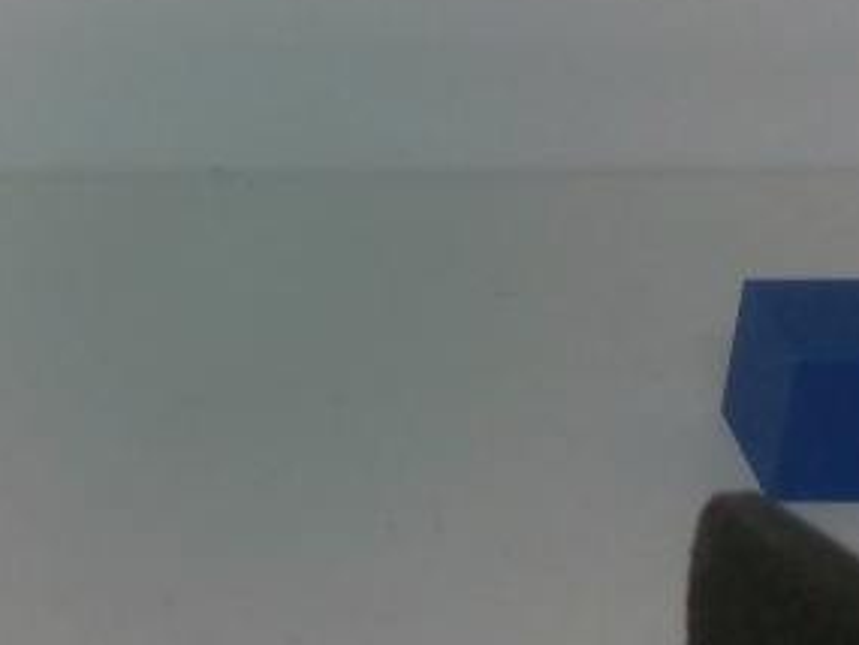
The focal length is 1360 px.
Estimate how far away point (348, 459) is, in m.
0.441
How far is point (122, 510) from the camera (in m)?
0.421
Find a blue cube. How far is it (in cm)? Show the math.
Location: (848, 360)
Endpoints: (846, 281), (846, 498)
Apparent size = 498 - 281 = 217 px
Actual size ≈ 6.7 cm
Distance from the camera = focal length × actual size / apparent size = 1360 × 6.7 / 217 = 42.0 cm
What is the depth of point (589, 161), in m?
0.638
